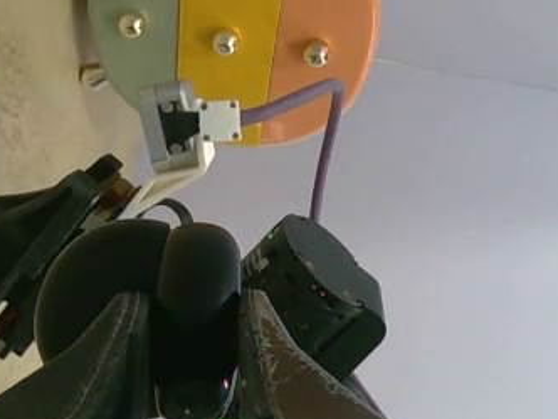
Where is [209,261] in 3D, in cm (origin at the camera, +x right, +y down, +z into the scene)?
(-1.5, 1.1, 14.2)

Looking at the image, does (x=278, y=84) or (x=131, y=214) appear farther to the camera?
(x=278, y=84)

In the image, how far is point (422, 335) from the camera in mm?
893

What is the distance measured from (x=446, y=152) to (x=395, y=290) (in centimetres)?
21.4

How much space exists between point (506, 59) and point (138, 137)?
1.717 feet

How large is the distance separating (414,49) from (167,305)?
0.87 m

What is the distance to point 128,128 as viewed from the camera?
806mm

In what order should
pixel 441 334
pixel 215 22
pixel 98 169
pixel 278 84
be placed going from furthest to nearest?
pixel 441 334, pixel 278 84, pixel 215 22, pixel 98 169

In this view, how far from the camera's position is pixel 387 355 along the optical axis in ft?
2.92

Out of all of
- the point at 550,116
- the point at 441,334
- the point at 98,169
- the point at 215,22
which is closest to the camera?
the point at 98,169

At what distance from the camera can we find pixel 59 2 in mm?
509

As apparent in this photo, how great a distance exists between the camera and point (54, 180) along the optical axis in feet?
1.89

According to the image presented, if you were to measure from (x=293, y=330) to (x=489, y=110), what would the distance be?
775mm

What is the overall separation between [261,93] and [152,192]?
27.2 centimetres

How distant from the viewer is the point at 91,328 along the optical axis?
0.11 meters

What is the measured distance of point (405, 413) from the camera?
2.843ft

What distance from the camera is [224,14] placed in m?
0.51

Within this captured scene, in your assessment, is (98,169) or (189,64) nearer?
(98,169)

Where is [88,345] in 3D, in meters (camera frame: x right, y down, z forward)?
(-0.031, 0.022, 0.104)

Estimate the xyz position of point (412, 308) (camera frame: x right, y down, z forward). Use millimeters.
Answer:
(178, 133, 900)

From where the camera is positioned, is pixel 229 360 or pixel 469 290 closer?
pixel 229 360

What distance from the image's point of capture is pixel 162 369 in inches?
5.55
